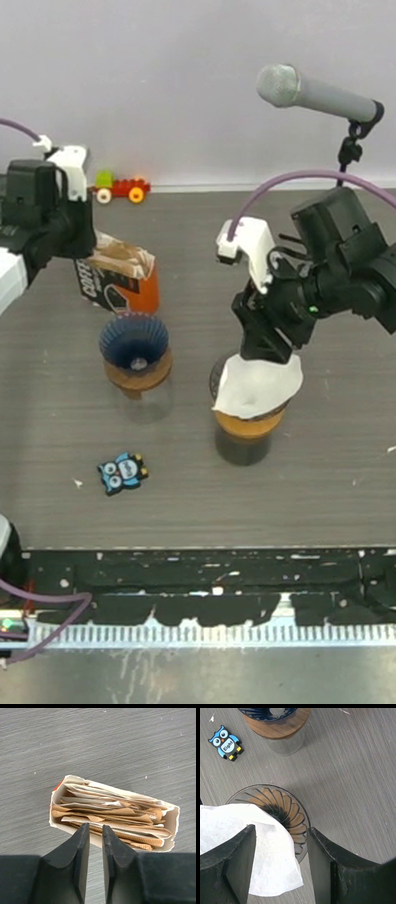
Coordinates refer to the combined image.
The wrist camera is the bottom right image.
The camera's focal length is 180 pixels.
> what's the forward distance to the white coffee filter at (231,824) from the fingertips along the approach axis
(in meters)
0.011 m
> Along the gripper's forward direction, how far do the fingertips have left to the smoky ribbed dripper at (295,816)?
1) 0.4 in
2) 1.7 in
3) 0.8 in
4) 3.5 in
2)
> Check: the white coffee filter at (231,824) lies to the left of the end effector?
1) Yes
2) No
1)
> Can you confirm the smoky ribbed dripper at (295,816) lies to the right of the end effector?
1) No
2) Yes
2)
